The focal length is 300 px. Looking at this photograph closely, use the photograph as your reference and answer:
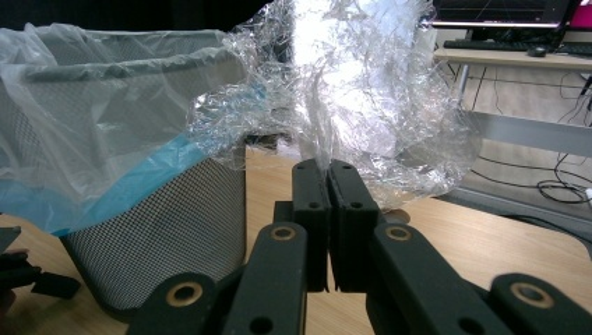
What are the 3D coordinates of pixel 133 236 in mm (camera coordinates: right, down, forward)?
(-140, 60, 261)

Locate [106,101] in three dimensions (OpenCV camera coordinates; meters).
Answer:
(-0.115, -0.040, 0.184)

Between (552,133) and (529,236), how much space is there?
1.435 metres

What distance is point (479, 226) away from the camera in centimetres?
45.6

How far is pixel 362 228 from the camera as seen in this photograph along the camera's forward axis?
0.078 m

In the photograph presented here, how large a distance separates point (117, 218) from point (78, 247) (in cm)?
6.5

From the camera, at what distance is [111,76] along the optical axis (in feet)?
0.600

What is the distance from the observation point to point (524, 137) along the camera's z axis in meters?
1.562

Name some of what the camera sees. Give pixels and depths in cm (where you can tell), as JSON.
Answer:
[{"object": "bin", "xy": [161, 231], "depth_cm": 26.7}, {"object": "crumpled clear wrap", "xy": [356, 90]}]

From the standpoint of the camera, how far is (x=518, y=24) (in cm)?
139.2

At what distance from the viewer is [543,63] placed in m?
1.155

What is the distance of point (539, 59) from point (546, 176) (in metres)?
0.944

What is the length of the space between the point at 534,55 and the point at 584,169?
1.090m

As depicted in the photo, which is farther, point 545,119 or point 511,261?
point 545,119

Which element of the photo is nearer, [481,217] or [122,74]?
[122,74]

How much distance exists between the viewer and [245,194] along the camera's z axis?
362 millimetres

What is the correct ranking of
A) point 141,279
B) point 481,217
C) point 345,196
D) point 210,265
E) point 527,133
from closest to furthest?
1. point 345,196
2. point 141,279
3. point 210,265
4. point 481,217
5. point 527,133

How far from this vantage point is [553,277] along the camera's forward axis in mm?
370
